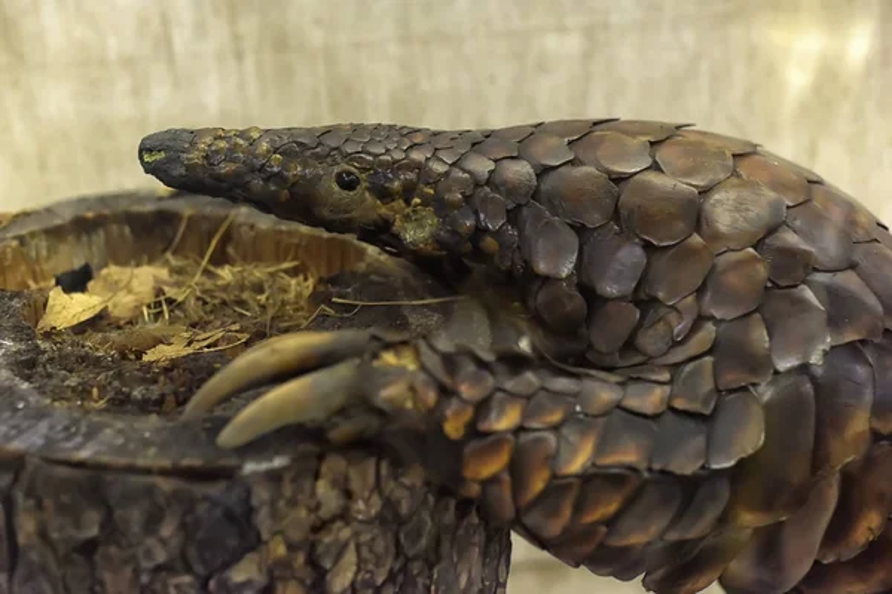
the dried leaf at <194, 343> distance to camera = 480 mm
